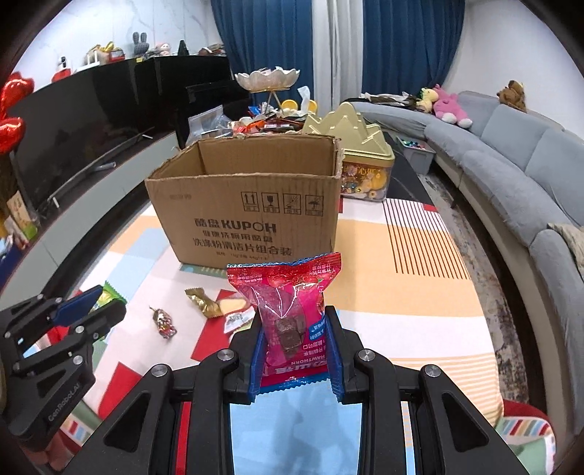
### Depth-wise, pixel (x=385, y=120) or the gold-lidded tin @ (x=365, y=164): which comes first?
the gold-lidded tin @ (x=365, y=164)

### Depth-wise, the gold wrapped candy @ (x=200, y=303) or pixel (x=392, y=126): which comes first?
the gold wrapped candy @ (x=200, y=303)

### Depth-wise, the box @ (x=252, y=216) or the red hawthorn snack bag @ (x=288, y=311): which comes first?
the red hawthorn snack bag

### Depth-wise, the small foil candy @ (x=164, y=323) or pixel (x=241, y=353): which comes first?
pixel (x=241, y=353)

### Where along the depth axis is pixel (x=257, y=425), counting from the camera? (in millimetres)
165 mm

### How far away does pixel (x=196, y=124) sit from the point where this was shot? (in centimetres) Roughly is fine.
52 cm

